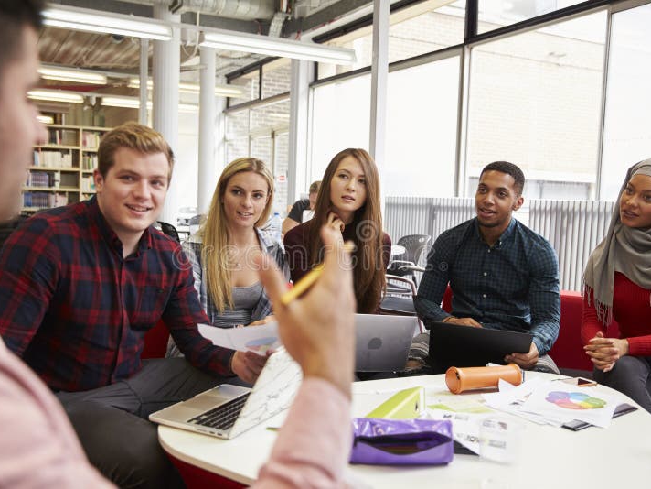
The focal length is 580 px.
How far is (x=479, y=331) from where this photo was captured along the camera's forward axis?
2.24 m

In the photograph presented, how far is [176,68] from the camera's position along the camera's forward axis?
759 cm

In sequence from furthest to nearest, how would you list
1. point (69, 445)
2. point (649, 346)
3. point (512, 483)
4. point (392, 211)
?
point (392, 211) → point (649, 346) → point (512, 483) → point (69, 445)

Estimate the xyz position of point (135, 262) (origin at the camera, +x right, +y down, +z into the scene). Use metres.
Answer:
(-0.65, 0.06, 1.98)

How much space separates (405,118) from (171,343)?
19.0 feet

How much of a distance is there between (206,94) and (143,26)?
3985 mm

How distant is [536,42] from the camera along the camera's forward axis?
19.1 feet

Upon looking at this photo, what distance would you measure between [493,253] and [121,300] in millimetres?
1936

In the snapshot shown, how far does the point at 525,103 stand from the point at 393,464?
5480 mm

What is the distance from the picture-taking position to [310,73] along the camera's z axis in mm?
9153

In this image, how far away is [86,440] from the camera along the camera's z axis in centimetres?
152

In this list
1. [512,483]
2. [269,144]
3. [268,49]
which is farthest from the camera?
[269,144]

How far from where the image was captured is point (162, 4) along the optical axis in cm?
734

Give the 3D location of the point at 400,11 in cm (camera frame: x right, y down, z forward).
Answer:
(91, -283, 709)

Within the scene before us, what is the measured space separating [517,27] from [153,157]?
4.92 metres

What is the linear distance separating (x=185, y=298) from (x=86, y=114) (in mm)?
10858

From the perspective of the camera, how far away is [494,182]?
3030 millimetres

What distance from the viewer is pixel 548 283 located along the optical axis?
9.65 feet

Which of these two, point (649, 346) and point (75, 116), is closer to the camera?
point (649, 346)

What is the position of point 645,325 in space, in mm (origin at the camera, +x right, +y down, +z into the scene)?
(1483, 375, 2730)

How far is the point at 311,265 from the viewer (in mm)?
3089

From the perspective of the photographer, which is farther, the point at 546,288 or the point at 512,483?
the point at 546,288

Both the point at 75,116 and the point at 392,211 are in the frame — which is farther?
the point at 75,116
